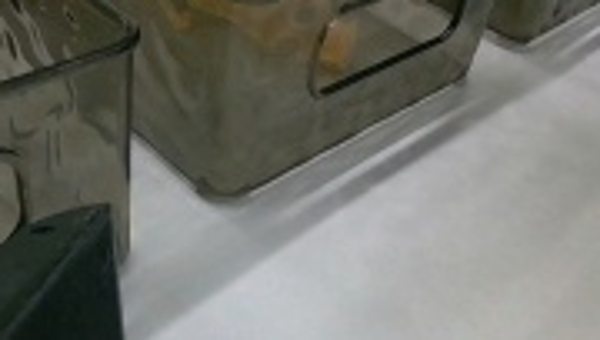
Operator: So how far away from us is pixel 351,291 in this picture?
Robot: That's 22 centimetres.
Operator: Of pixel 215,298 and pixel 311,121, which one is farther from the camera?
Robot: Looks like pixel 311,121.
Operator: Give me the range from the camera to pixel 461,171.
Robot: Roughly 27 centimetres.
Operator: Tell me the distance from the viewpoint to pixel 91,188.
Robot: 18 centimetres or so.
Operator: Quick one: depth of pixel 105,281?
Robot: Somewhere near 9 centimetres.
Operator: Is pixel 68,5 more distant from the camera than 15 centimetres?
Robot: yes
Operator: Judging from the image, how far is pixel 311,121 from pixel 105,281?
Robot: Approximately 16 centimetres.
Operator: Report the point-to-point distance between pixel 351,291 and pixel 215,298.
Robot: It's about 4 centimetres.
